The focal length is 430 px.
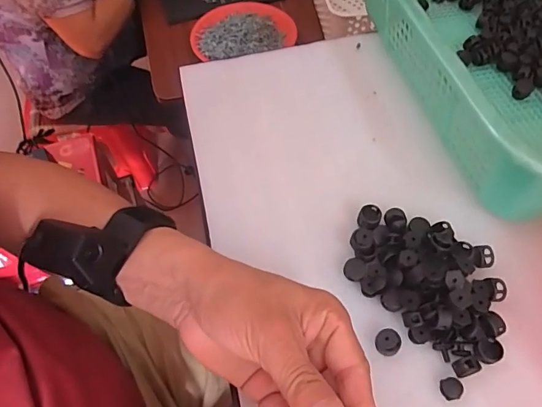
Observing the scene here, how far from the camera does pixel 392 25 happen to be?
1.463 feet

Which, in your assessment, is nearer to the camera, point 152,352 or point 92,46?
point 152,352

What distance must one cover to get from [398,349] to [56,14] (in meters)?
0.811

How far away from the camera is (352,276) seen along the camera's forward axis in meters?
0.330

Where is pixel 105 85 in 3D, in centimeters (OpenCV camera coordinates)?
(-38.7, -27.7, 101.5)

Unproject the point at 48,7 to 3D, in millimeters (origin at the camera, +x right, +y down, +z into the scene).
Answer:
(-400, -352, 777)

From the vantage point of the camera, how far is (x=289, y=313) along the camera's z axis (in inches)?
9.64

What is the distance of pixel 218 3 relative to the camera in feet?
2.989

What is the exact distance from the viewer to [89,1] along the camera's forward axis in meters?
0.812

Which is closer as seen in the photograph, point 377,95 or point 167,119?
point 377,95

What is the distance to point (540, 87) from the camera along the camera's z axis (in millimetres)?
429

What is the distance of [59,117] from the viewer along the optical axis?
40.71 inches

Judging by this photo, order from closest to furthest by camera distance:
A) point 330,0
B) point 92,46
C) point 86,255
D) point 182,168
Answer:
point 86,255, point 92,46, point 330,0, point 182,168

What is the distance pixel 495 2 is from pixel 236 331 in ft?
1.606

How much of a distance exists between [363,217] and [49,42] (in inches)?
33.05

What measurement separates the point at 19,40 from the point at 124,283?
2.707 feet

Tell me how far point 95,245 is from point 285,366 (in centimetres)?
12.8

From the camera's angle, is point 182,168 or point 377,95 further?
point 182,168

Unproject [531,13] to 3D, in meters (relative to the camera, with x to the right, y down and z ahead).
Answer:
(0.289, -0.210, 0.480)

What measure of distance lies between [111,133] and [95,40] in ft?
1.041

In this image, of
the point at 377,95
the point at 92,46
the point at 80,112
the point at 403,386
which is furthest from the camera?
the point at 80,112

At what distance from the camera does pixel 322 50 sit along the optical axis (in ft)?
1.580

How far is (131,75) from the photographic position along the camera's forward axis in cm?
102.5
